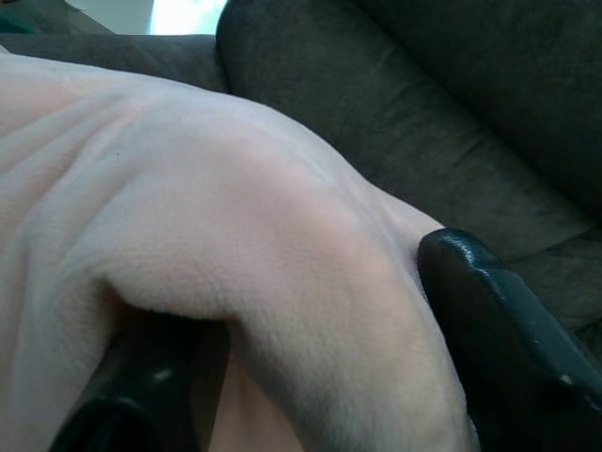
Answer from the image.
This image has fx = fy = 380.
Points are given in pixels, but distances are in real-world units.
The spot at (435, 94) and the spot at (104, 156) are four hundred sixty-four millimetres apart.
The spot at (351, 137) and the spot at (438, 172) are one hundred twenty millimetres apart.
The spot at (589, 309) and the spot at (293, 199) are five hundred thirty-eight millimetres apart.
Behind the spot at (293, 199), at a greater camera distance, sits the spot at (435, 94), by four hundred nine millimetres.
The spot at (565, 298) appears at a camera distance of four hundred fifty-eight millimetres.
